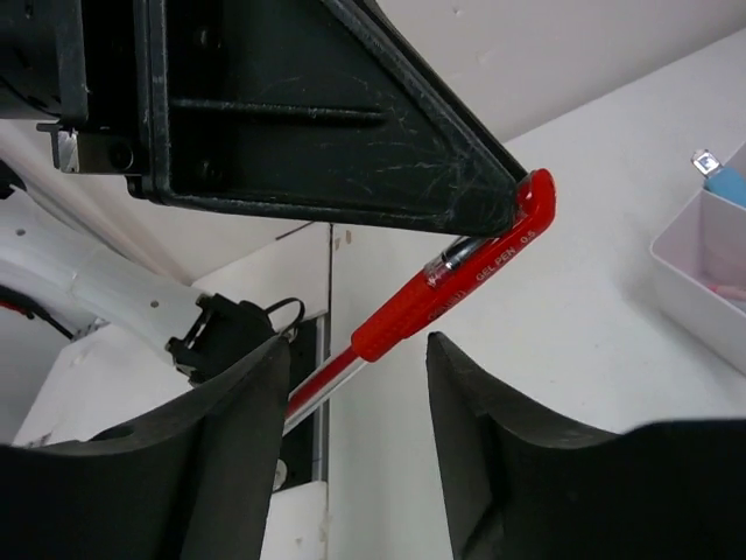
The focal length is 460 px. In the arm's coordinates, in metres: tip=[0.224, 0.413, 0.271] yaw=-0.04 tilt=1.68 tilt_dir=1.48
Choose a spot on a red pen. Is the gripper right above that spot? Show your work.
Red pen: pixel (472, 259)
Spot straight below the gripper: (359, 342)
Error right in the picture ≈ 0.046 m
Error up in the picture ≈ -0.012 m, after correcting for the viewing angle (in raw pixels, the point is above the landing spot)
Picture right, in the arm's axes = (cos(yaw), sin(yaw)) = (cos(-0.04), sin(-0.04)) = (0.999, -0.040)
Picture up, in the arm's axes = (-sin(yaw), cos(yaw)) = (0.040, 0.999)
Move = error right * picture right + error up * picture up = 0.046 * (0.999, -0.040) + (-0.012) * (0.040, 0.999) = (0.045, -0.014) m
Target = tip + move = (0.224, 0.413) + (0.045, -0.014) = (0.269, 0.399) m
Length of the move = sqrt(0.045^2 + (-0.014)^2) = 0.047 m
Lined up (within 0.02 m)? 0.047 >= 0.02, so no
